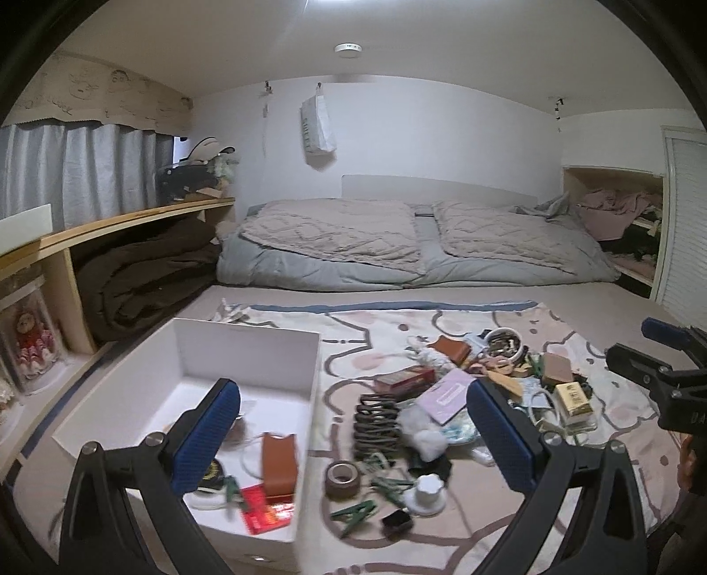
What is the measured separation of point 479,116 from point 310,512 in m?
1.70

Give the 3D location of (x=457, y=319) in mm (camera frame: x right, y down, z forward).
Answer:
(271, 39, 659)

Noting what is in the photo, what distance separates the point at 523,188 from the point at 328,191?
3.729 feet

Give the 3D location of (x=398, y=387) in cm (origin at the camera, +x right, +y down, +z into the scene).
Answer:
(7.2, 12.7, 39.8)

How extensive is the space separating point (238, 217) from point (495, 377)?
4.488 ft

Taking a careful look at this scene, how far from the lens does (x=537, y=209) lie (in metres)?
1.25

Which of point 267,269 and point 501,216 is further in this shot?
point 501,216

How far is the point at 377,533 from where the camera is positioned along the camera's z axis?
0.21 metres

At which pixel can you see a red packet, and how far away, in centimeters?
[264, 511], 22.5 centimeters

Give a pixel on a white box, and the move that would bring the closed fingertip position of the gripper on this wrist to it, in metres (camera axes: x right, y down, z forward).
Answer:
[248,349], offset (-0.167, 0.038, 0.285)

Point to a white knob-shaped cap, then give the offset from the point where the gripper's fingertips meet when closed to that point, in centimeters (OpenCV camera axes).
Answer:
(426, 491), offset (8.0, 16.3, 9.9)

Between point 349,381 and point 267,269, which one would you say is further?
point 267,269

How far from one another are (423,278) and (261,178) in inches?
37.29

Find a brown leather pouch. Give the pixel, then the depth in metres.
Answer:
[278,464], 0.280 metres

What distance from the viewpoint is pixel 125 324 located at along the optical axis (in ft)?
1.46

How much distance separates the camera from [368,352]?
563 millimetres

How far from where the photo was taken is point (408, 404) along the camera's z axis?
1.082 feet

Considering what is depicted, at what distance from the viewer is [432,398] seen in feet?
1.24

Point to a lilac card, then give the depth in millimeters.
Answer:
(444, 393), 378 millimeters

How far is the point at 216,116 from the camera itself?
42.24 inches

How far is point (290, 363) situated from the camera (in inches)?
16.70

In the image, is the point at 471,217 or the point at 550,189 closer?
the point at 471,217
